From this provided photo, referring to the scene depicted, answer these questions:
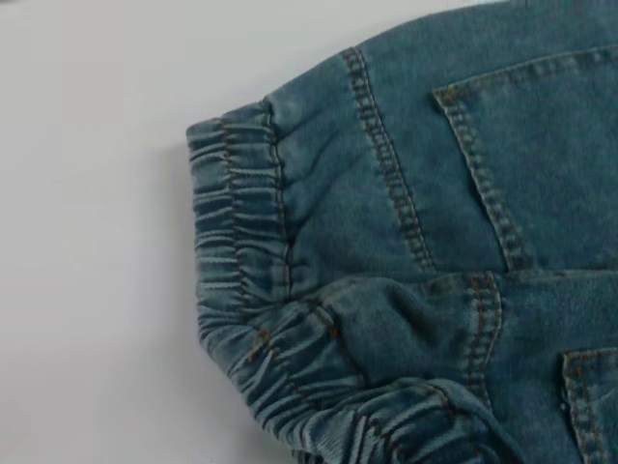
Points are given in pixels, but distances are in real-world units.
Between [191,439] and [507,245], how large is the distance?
173mm

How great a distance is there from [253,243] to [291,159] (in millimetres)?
50

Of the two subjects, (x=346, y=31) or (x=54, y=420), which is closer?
(x=54, y=420)

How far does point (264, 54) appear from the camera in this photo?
34.4 centimetres

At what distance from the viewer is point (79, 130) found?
12.73 inches

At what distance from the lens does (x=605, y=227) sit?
11.49 inches

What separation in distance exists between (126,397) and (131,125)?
0.15 m

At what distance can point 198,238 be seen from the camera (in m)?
0.29

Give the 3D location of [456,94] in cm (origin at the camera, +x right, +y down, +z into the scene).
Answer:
(8.4, -7.7, 32.3)

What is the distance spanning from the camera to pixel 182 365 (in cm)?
26.9

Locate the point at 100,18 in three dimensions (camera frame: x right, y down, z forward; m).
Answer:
(-0.119, -0.128, 0.351)

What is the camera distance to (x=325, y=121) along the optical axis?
12.53 inches

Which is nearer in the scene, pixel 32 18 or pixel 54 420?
pixel 54 420

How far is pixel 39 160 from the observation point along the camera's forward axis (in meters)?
0.32

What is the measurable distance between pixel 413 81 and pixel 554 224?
0.353 ft

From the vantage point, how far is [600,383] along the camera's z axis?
0.859ft

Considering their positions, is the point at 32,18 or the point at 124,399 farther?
the point at 32,18

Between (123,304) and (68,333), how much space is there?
0.03 meters

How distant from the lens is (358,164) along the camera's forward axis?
12.07 inches

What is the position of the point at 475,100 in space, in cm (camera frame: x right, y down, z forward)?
(9.4, -7.4, 32.1)

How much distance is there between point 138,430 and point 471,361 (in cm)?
15.0
